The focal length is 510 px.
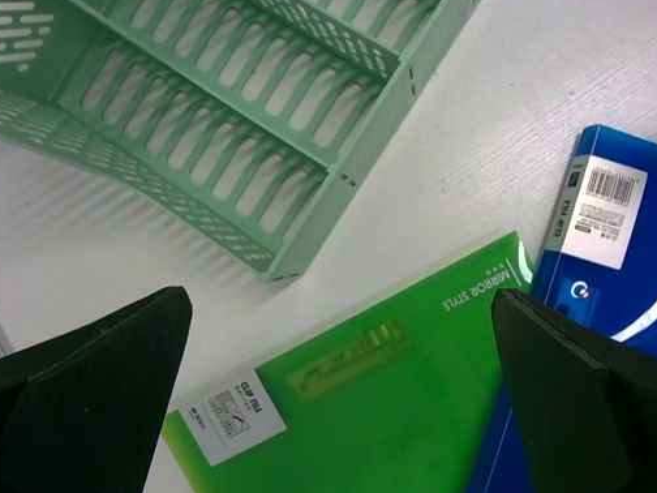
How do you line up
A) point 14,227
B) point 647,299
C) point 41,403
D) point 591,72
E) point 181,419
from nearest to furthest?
point 41,403, point 647,299, point 591,72, point 181,419, point 14,227

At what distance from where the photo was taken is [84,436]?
0.097 metres

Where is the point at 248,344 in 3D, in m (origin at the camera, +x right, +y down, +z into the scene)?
(-0.063, 0.077, 0.407)

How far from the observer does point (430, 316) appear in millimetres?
368

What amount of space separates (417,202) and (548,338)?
0.281 metres

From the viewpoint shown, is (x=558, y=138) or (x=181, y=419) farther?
(x=181, y=419)

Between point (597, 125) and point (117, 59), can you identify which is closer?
point (597, 125)

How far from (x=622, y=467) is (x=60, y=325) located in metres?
0.456

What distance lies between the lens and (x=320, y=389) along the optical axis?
0.386 m

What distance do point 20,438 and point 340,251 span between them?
31.9 cm

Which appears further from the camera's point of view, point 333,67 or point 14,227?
point 14,227

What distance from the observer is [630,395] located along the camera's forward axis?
74mm

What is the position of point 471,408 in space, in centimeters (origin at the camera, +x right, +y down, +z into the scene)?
(10.4, 11.8, 36.3)

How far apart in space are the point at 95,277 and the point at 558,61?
403mm

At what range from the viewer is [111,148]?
0.401 metres

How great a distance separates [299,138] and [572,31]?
0.218 meters

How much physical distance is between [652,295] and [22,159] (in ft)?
1.667

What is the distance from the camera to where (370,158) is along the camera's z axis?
0.364 m

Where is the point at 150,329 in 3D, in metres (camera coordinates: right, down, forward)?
(-0.043, 0.020, 0.126)

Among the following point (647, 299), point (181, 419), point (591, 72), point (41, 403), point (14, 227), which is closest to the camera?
point (41, 403)

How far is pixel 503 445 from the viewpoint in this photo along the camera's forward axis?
13.37 inches

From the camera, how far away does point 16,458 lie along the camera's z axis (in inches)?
3.11

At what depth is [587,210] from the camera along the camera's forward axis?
0.333 meters
